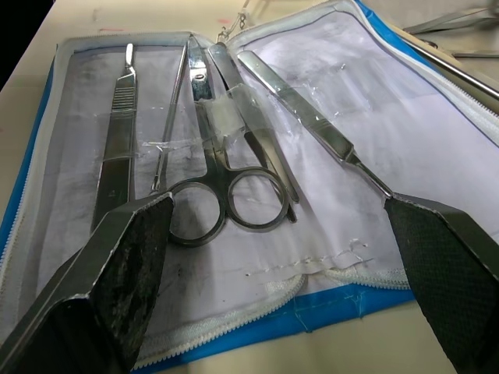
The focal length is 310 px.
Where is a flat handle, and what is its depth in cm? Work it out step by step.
Location: (118, 132)
Edges: (107, 136), (134, 140)
Size in the image = √((134 − 107)² + (140 − 136)²) = 27 px
Real size ≈ 1.0 cm
Distance = focal length × real size / size in the image = 310 × 1.0 / 27 = 11.5 cm
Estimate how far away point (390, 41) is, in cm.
15.6
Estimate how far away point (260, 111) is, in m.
0.124
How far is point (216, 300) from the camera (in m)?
0.078
